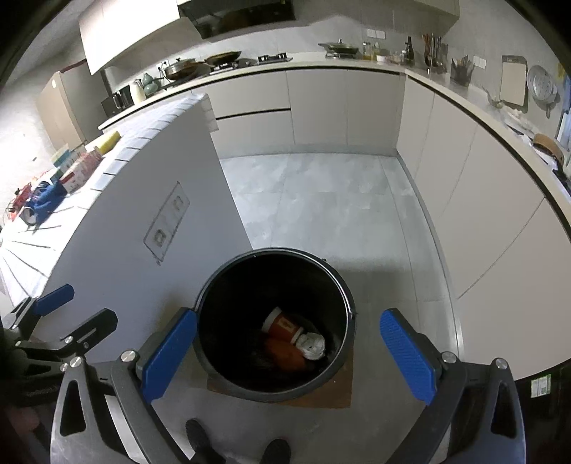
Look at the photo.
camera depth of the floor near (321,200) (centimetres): 137.5
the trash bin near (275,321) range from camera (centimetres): 47.0
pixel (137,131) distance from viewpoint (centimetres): 36.8
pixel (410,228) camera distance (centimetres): 116.3
